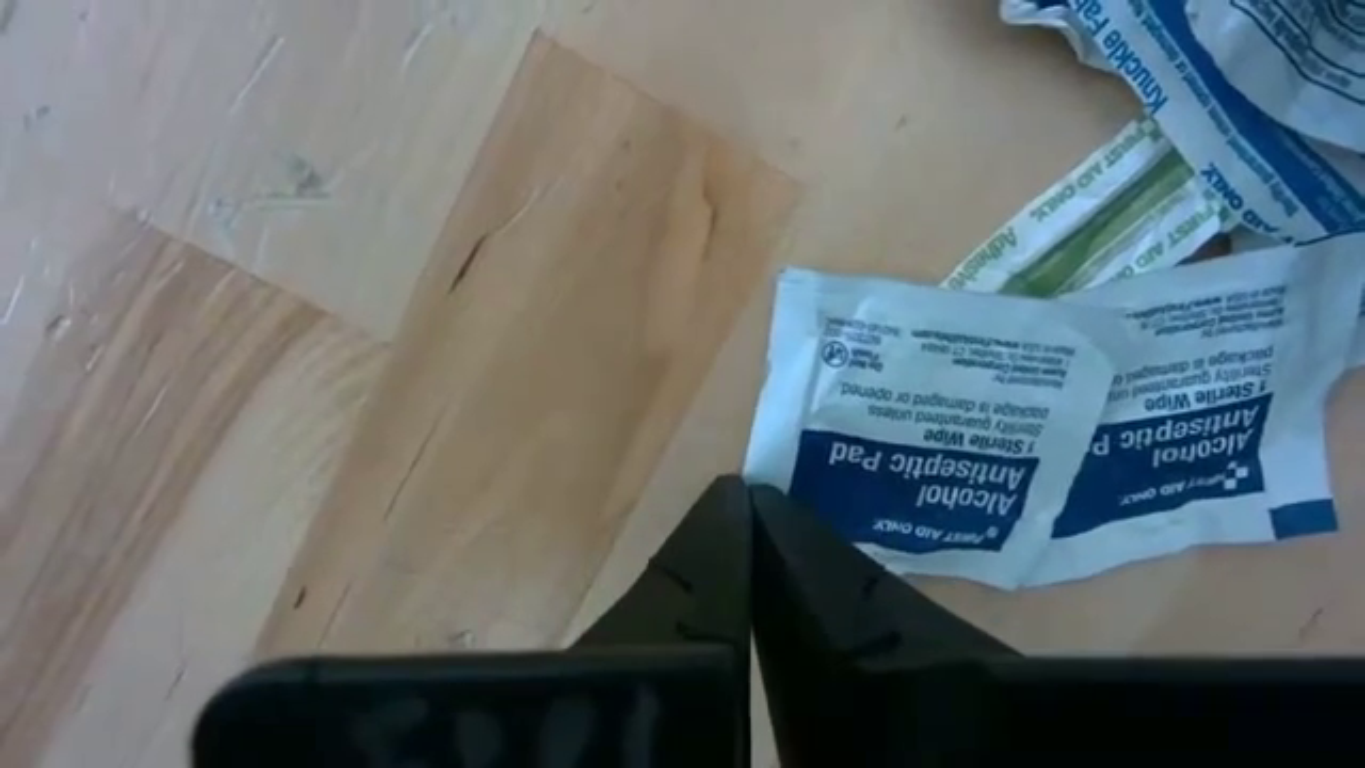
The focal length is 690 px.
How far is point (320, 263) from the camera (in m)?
0.098
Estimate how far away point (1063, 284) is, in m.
0.102
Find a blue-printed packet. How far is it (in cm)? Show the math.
Location: (935, 387)
Endpoints: (761, 398), (1082, 456)
Apparent span = √((1082 - 761)² + (456 - 398)²) = 326 px
True span ≈ 5.2 cm
Depth = focal length · true span / apparent span = 690 · 5.2 / 326 = 11.0 cm
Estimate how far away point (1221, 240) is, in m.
0.102
